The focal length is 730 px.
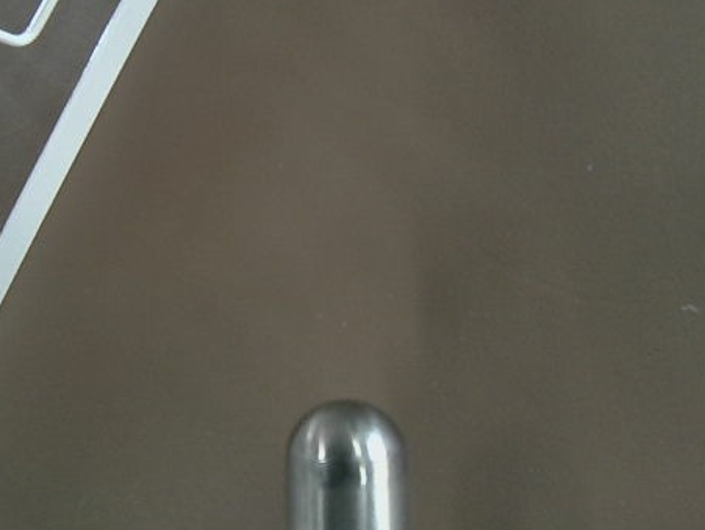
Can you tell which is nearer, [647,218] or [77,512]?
[647,218]

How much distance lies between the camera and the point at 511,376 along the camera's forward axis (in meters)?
0.188

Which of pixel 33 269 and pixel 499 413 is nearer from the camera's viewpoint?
pixel 499 413

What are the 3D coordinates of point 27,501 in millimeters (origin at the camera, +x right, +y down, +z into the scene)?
(-94, 68, 208)

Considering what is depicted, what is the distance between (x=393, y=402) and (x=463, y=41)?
97 mm

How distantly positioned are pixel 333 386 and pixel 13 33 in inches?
5.73

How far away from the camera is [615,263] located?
0.186m

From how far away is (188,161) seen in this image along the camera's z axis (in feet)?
0.672

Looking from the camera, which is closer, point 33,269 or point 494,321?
point 494,321

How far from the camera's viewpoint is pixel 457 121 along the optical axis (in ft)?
0.635

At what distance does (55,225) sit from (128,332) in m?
0.040

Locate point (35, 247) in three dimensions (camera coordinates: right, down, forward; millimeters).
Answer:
(-95, -5, 211)

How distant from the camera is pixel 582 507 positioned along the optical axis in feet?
0.605

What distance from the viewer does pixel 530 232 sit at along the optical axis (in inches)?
7.45

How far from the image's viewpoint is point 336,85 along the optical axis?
0.653 feet

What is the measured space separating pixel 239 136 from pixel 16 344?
0.091 m

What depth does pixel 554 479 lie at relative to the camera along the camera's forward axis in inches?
7.31

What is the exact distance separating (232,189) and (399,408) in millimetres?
75

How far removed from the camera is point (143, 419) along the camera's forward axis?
0.203 meters

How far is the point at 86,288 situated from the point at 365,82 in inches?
3.92

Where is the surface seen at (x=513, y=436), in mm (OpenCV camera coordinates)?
(40, 43, 188)
